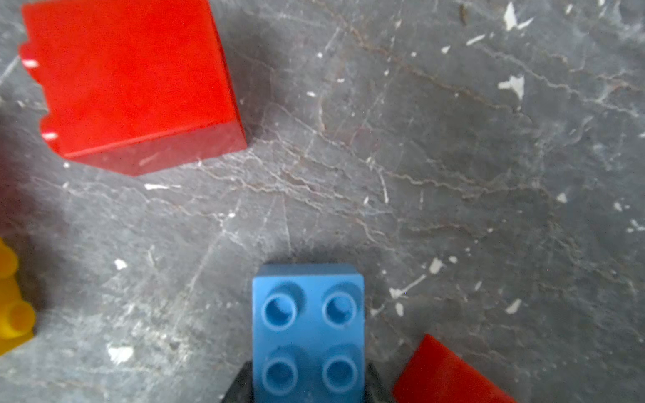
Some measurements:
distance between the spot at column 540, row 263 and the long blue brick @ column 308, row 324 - 99 millimeters.
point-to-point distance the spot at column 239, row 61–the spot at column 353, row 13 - 44 millimeters.
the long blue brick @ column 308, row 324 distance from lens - 78 millimeters.
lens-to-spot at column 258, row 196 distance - 96 millimeters.
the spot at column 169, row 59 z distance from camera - 63 millimeters.
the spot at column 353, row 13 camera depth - 103 millimeters.
